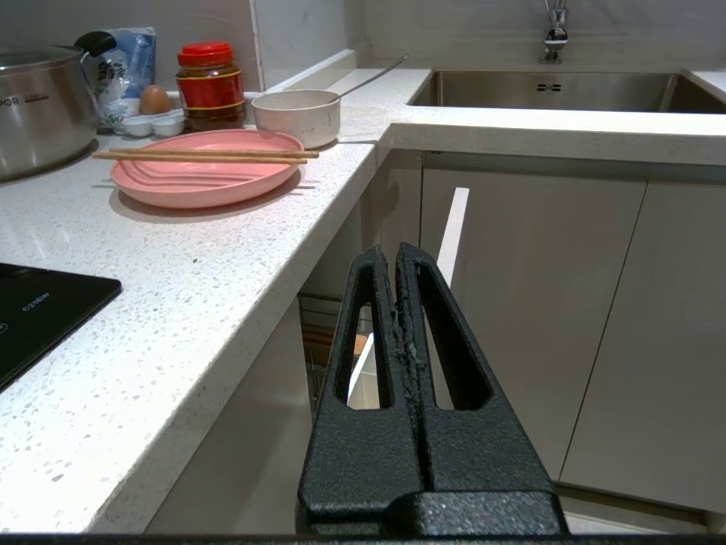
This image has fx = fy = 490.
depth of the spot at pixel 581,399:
93.6 cm.
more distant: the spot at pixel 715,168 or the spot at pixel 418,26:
The spot at pixel 418,26.
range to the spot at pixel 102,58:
73.6 cm.
